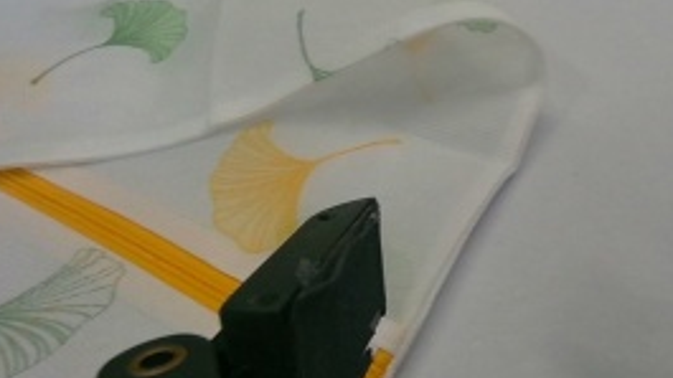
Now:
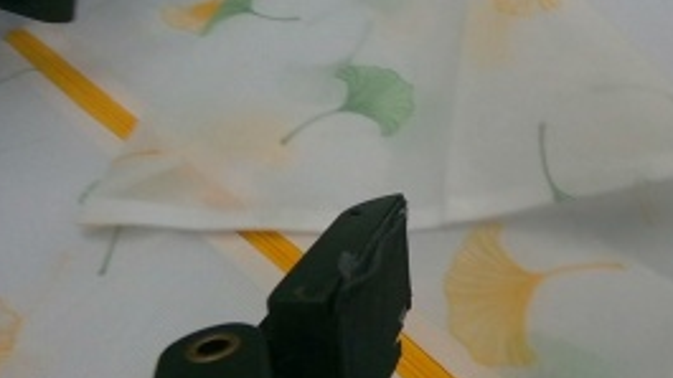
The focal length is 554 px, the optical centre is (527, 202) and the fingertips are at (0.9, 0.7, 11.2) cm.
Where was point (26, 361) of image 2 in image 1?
out of view
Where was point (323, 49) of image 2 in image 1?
out of view
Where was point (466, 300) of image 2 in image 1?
[233, 196]
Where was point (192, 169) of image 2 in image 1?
out of view
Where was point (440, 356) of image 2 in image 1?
[203, 252]
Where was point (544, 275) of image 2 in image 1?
[319, 161]
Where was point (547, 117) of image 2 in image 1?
[305, 5]
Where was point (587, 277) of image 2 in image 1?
[361, 155]
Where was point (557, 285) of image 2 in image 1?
[332, 168]
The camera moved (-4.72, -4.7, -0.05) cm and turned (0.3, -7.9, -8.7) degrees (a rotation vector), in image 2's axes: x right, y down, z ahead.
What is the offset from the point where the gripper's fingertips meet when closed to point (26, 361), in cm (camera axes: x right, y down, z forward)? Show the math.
In image 1: out of view, so can't triangulate
Depth ~ 19.1 cm
Right of the camera ~ -17.4 cm
Down from the camera ~ 5.6 cm
From the fingertips = (right, down, depth) - fingertips = (-17.4, 5.6, 19.1) - (0.9, 0.7, 11.2) = (-18.3, 4.9, 7.9) cm
Would closing now pinch that exact spot? no
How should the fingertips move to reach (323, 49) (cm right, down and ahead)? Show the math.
In image 1: out of view, so can't triangulate
Depth ~ 28.3 cm
Right of the camera = (x - centre x) * depth / focal length = (323 - 527) * 28.3 / 554 = -10.4 cm
Down from the camera = (y - centre y) * depth / focal length = (49 - 202) * 28.3 / 554 = -7.8 cm
From the fingertips = (right, down, depth) - fingertips = (-10.4, -7.8, 28.3) - (0.9, 0.7, 11.2) = (-11.3, -8.5, 17.1) cm
Would closing now pinch that exact spot? no
